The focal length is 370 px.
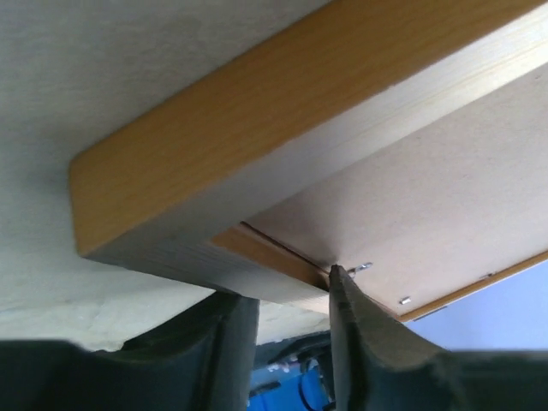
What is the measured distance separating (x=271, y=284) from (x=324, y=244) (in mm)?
29

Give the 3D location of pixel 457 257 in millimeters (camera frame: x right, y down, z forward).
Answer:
(128, 36, 243)

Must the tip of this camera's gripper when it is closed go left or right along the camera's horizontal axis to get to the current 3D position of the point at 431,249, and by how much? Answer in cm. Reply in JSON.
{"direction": "right", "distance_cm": 8.0}

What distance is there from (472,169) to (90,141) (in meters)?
0.112

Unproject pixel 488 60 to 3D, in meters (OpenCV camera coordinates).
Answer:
(0.032, -0.022, 0.051)

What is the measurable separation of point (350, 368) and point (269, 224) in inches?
1.76

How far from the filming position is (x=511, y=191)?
0.497ft

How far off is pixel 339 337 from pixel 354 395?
31 millimetres

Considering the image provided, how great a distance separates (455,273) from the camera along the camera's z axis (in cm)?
29.8

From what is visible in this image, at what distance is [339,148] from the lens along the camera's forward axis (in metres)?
0.061

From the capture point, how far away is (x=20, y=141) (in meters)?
0.066

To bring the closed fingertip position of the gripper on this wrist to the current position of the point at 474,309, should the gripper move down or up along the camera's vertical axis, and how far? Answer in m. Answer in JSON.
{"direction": "down", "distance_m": 0.163}

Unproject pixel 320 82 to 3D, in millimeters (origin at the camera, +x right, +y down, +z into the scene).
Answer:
(7, -19, 56)

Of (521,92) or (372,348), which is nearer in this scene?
(372,348)

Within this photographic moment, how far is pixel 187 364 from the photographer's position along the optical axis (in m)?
0.066

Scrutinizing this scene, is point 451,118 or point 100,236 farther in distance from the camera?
point 451,118

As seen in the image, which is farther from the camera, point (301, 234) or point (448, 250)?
point (448, 250)

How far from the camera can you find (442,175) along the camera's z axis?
116 mm

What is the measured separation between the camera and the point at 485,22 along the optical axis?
0.157ft

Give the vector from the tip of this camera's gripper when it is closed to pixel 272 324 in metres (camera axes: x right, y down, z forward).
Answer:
(-0.009, 0.066, 0.137)

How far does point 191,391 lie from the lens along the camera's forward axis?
68mm

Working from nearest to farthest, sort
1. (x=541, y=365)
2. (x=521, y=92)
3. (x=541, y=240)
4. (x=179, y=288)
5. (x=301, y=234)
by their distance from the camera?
(x=541, y=365), (x=521, y=92), (x=301, y=234), (x=179, y=288), (x=541, y=240)

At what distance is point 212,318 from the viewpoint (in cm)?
8.9

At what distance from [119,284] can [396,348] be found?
0.317 ft

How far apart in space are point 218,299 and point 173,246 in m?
0.035

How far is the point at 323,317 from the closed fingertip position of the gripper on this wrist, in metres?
0.209

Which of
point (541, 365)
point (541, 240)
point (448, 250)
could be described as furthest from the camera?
point (541, 240)
